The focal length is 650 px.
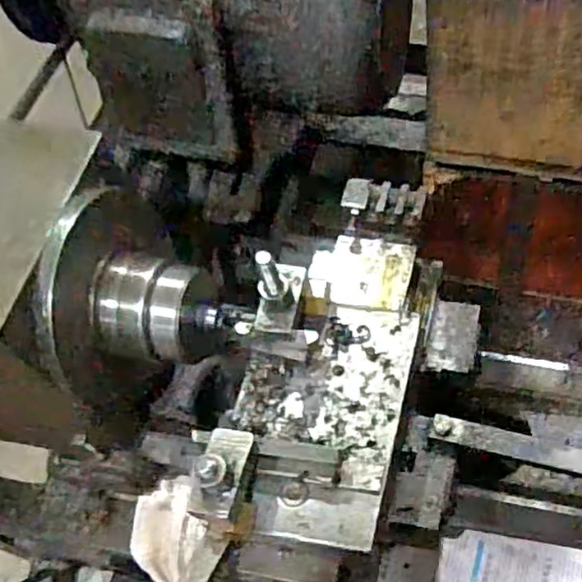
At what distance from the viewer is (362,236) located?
562mm

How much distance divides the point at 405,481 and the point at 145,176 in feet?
1.378

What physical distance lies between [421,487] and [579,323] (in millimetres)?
309

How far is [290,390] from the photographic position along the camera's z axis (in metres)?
0.446

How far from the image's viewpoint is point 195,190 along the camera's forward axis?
0.715 metres

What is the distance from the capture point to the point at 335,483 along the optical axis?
0.396 meters

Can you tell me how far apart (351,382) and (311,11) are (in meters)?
0.343

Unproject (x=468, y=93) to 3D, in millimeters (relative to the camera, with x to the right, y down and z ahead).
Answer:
(139, -144, 521)

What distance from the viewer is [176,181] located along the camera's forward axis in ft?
2.327

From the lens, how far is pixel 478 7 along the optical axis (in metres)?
0.479

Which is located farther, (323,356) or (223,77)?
(223,77)

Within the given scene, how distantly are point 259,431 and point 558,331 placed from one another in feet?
1.224

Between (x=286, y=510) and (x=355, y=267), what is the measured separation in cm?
22.3

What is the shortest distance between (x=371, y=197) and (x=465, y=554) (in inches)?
12.20

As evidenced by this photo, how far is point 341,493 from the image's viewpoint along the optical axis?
392 millimetres

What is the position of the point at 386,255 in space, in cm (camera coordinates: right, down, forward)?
(8.1, -2.5, 54.2)

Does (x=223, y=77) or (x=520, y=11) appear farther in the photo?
(x=223, y=77)

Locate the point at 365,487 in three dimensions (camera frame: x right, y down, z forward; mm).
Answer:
(47, 125, 392)

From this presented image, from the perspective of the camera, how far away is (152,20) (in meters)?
0.614

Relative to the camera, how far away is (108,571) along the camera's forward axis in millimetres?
642
